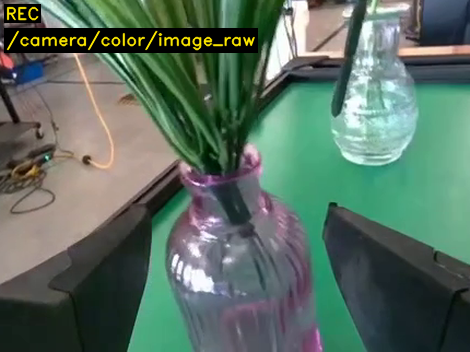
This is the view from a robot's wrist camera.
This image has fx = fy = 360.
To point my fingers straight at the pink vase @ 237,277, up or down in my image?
It's down.
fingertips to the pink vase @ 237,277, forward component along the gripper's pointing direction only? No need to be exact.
1 cm ahead.
